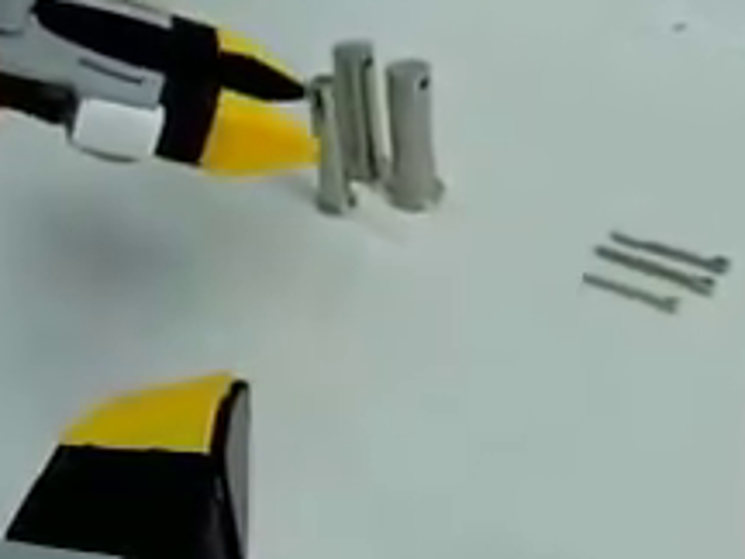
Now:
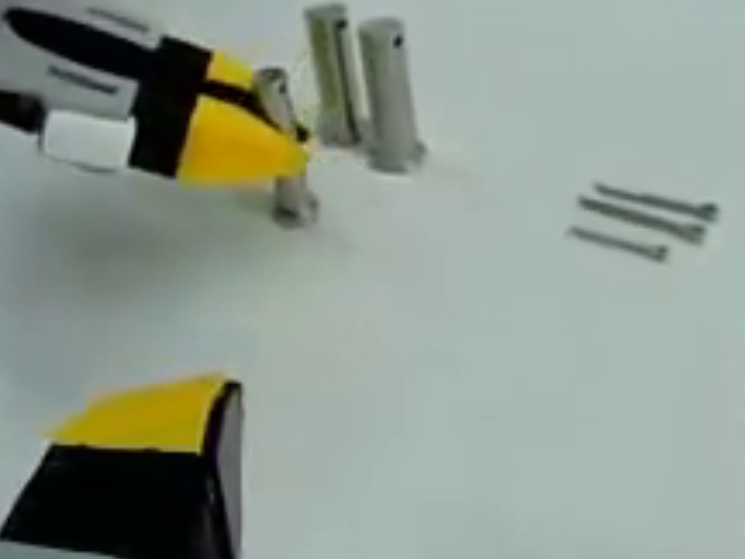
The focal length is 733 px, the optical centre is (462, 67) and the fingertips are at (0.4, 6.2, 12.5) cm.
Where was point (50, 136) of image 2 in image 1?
[79, 124]
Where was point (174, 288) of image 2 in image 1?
[186, 293]
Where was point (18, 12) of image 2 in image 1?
[48, 3]
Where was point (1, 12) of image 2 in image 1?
[32, 3]
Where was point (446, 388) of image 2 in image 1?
[457, 422]
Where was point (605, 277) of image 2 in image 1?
[616, 326]
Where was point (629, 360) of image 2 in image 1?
[637, 406]
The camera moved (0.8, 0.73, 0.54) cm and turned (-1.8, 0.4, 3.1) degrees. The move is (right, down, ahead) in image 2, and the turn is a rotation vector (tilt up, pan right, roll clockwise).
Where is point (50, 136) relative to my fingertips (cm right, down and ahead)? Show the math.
In image 1: (79, 124)
Lens distortion: too large to triangulate
Depth ≈ 21.1 cm
Right of the camera ≈ -13.5 cm
Down from the camera ≈ 2.2 cm
From the fingertips = (right, down, depth) - fingertips = (-13.5, 2.2, 21.1) - (0.4, 6.2, 12.5) = (-13.9, -4.0, 8.6) cm
Between the fingers? no
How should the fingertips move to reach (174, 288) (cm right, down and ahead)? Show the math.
In image 1: (186, 293)
Lens distortion: too large to triangulate
Depth ≈ 25.4 cm
Right of the camera ≈ -11.0 cm
Down from the camera ≈ 8.4 cm
From the fingertips = (right, down, depth) - fingertips = (-11.0, 8.4, 25.4) - (0.4, 6.2, 12.5) = (-11.4, 2.2, 12.9) cm
Between the fingers? no
